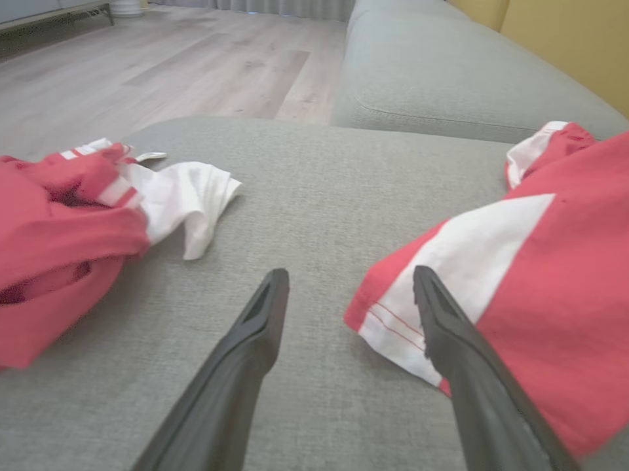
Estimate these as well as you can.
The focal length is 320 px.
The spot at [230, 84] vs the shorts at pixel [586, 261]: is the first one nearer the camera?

nope

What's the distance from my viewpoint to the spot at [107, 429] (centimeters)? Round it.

It's roughly 13 cm from the lens.

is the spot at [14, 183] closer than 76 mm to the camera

nope

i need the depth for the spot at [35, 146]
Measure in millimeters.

Approximately 1056 mm.

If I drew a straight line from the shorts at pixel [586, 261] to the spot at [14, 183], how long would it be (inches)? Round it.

My estimate is 10 in.

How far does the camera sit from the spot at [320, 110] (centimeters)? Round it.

Its depth is about 136 cm.

